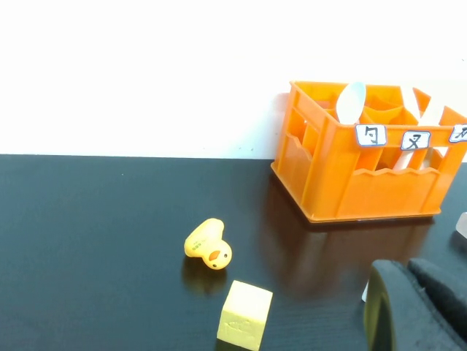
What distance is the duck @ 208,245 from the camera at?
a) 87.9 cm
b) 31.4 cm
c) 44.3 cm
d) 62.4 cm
c
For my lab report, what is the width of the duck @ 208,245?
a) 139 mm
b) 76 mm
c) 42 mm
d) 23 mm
c
